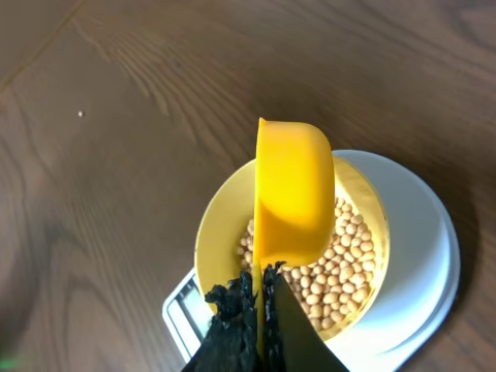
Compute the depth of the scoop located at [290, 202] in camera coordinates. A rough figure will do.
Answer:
13 centimeters
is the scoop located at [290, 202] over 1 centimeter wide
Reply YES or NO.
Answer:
YES
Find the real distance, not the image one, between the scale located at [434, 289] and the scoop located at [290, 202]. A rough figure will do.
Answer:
12 centimeters
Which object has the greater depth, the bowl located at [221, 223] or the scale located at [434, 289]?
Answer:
The bowl
